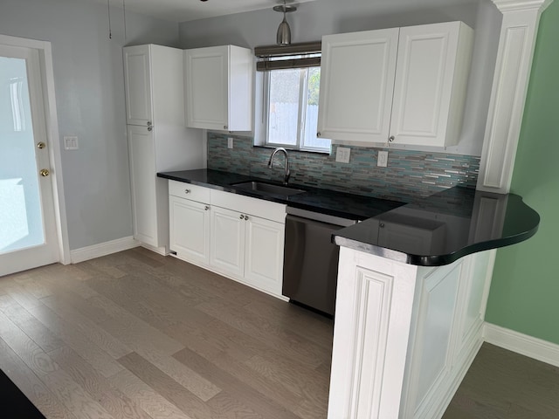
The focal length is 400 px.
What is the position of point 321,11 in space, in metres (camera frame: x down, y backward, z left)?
(-1.55, -3.11, -0.33)

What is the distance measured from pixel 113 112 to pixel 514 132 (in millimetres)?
3382

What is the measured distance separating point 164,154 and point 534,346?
11.0ft

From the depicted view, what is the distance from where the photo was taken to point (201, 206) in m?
3.52

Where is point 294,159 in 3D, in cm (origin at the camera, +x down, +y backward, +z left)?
(-44, -347, -13)

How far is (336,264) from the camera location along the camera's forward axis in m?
2.66

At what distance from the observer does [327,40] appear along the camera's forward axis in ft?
8.96

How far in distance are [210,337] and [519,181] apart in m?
2.21

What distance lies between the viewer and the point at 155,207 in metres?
3.86

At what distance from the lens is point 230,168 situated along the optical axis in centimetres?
402

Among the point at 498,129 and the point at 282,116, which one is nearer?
the point at 498,129

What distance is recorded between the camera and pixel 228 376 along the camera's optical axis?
2238mm

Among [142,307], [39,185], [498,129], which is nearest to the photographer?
[498,129]

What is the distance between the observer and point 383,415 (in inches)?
61.1

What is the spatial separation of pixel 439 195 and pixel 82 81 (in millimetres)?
3163

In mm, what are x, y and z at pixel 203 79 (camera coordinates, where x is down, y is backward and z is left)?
(-1184, -3607, 689)

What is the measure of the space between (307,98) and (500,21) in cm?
150

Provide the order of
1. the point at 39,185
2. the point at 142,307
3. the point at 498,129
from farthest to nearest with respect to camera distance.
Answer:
1. the point at 39,185
2. the point at 142,307
3. the point at 498,129

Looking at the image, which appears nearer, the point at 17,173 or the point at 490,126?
the point at 490,126

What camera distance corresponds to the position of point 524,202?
2404 mm

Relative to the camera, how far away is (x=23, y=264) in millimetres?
3506

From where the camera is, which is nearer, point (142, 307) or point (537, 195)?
point (537, 195)

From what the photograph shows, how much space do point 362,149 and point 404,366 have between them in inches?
75.1
